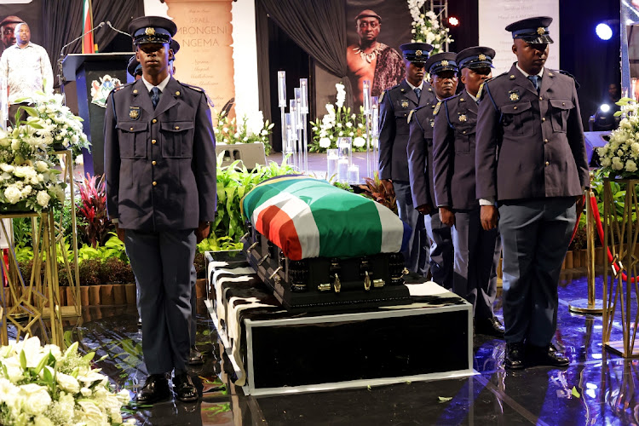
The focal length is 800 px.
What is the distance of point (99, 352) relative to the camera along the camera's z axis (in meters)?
4.34

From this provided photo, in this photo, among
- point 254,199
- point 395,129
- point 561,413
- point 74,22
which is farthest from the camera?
point 74,22

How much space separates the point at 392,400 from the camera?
345 cm

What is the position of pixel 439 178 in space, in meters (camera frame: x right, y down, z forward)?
(0.67, -0.19, 4.46)

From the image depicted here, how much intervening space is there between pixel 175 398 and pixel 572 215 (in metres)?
2.04

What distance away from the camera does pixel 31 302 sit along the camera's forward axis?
5340mm

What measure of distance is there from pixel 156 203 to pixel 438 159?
173 centimetres

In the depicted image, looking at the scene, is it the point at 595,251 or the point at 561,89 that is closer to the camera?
the point at 561,89

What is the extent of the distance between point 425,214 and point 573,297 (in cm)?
120

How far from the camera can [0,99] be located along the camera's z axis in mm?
4004

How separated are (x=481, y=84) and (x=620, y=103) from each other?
73 centimetres

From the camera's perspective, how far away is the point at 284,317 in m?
3.60

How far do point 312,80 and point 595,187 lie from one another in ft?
26.9

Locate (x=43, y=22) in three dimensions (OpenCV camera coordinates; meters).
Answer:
(-4.26, -2.94, 12.39)

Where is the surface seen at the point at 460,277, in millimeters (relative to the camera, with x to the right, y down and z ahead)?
(776, 354, 4422)

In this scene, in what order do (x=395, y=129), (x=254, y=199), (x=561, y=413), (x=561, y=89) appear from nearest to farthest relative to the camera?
(x=561, y=413) < (x=561, y=89) < (x=254, y=199) < (x=395, y=129)

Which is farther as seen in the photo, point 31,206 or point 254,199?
point 254,199

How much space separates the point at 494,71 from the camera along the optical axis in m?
13.0

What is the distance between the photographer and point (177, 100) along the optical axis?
11.7ft

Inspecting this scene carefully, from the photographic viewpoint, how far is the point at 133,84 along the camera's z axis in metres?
3.59

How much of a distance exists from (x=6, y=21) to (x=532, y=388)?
1106 cm

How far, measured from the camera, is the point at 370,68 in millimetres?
13805
